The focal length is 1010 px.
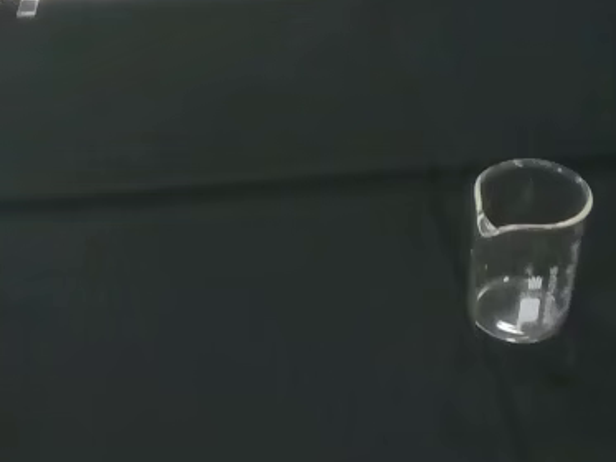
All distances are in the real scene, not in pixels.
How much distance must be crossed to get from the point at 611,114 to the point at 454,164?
0.480ft

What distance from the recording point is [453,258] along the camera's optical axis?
2.319 feet

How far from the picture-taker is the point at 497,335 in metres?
0.649

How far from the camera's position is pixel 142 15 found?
3.177ft

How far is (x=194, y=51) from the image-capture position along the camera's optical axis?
3.004 feet

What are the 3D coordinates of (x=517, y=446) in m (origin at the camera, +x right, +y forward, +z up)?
(0.120, 0.590, -0.124)

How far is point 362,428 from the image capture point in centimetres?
60.0

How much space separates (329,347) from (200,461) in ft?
0.378

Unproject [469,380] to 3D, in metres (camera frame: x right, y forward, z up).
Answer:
(0.099, 0.626, -0.092)

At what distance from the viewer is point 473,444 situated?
590 mm

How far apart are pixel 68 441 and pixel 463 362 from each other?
0.805 ft

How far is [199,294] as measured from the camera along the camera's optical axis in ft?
2.244

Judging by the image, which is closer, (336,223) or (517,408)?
(517,408)

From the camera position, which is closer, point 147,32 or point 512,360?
point 512,360

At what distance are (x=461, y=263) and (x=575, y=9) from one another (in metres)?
0.377

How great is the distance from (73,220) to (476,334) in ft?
1.002

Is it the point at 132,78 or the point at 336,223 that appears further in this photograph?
the point at 132,78

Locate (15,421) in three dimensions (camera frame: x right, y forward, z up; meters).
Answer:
(-0.176, 0.606, -0.115)

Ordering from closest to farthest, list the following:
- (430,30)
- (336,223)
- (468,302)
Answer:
(468,302)
(336,223)
(430,30)

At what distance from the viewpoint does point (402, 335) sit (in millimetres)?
654

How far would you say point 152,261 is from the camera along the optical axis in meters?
0.710

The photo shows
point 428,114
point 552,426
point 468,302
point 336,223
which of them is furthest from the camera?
point 428,114

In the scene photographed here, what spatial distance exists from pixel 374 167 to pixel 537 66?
203mm
